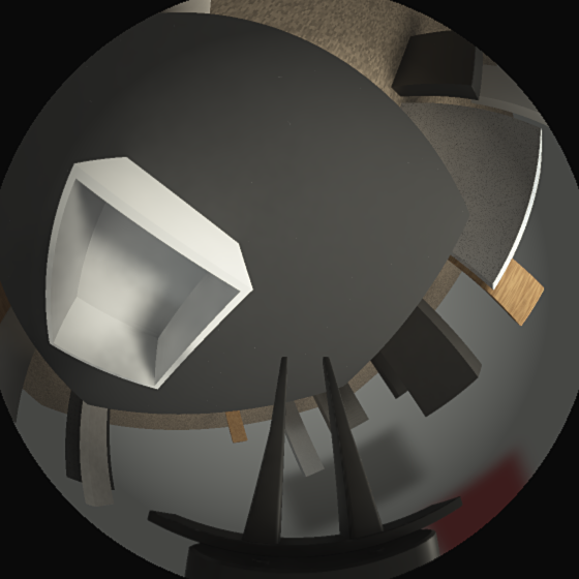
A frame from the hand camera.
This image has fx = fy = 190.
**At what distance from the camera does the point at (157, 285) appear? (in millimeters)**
160 mm

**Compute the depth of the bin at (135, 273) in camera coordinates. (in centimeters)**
14.2 cm

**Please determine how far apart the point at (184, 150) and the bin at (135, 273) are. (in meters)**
0.120 m

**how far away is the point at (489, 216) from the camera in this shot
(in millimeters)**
428 mm

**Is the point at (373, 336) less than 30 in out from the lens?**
yep

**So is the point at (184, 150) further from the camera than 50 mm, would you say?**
yep

